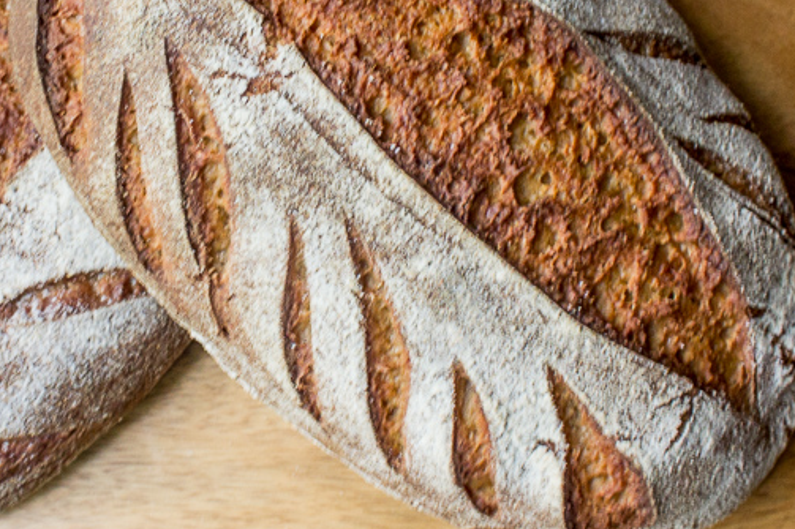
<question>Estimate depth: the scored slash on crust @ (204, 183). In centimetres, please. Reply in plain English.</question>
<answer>33 cm from the camera.</answer>
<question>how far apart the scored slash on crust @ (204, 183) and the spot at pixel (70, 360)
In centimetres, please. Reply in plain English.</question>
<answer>Around 8 cm, point to point.</answer>
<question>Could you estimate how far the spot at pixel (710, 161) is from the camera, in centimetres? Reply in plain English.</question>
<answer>I'd say 35 cm.</answer>
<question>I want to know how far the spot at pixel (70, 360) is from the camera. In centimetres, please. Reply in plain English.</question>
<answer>It's 36 cm away.</answer>
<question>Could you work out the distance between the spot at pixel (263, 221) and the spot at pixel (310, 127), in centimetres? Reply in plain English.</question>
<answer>It's about 3 cm.</answer>
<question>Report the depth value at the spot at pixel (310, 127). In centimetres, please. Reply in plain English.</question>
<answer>I'd say 32 cm.</answer>
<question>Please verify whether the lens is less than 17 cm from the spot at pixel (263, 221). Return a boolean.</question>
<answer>False</answer>
